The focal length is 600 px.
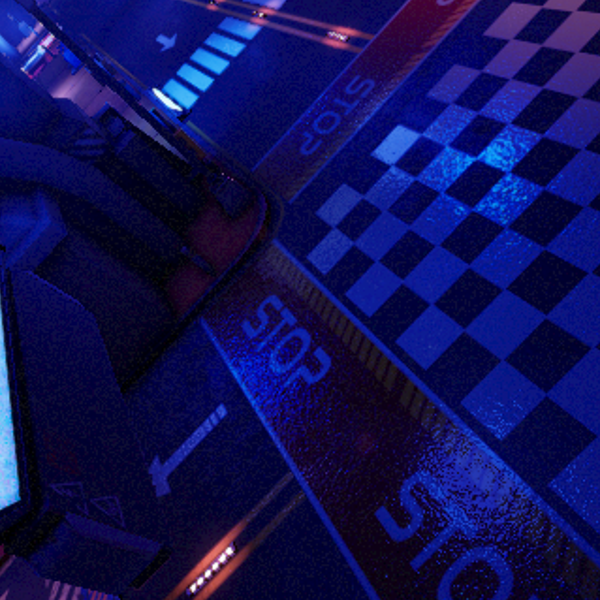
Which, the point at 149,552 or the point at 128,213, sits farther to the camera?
the point at 128,213

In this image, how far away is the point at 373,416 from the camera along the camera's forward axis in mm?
9977

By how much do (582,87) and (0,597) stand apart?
1628cm

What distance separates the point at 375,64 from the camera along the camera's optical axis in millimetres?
15968

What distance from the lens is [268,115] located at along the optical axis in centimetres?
1819

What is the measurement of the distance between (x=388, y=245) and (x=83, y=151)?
340 inches

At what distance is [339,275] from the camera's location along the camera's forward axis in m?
12.4

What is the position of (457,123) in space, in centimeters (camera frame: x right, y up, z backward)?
(331, 366, -1268)

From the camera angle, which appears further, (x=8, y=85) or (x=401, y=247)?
(x=8, y=85)

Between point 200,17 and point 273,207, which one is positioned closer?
point 273,207

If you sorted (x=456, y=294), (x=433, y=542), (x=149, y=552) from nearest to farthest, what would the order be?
(x=149, y=552)
(x=433, y=542)
(x=456, y=294)

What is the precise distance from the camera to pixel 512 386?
28.7 feet

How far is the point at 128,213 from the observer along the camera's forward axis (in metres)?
15.0

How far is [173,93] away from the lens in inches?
954

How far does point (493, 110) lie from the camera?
12222mm

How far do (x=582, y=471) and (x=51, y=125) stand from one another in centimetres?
1428

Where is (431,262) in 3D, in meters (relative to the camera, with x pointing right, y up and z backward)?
(2.42, 0.67, -11.04)

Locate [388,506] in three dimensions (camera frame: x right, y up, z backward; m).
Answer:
(1.34, -3.13, -8.92)

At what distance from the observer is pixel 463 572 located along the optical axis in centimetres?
775

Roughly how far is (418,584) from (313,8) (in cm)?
1826

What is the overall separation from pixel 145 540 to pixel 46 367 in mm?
1271

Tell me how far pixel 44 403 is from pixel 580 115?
10557 mm

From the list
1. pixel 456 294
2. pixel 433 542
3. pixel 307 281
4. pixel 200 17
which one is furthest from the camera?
pixel 200 17
